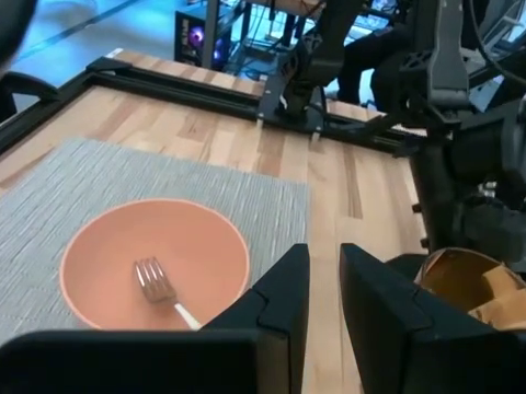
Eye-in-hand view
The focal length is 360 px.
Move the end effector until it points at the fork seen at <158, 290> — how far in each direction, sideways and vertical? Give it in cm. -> Approximately 13.5 cm left and 13.4 cm down.
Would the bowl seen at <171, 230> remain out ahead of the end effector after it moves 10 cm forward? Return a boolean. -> True
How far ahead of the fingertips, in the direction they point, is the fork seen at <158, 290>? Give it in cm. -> 18.0 cm forward.
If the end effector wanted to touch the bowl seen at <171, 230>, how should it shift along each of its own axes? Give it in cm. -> It's 13.4 cm left, 9.5 cm down and 22.7 cm forward in the gripper's frame.
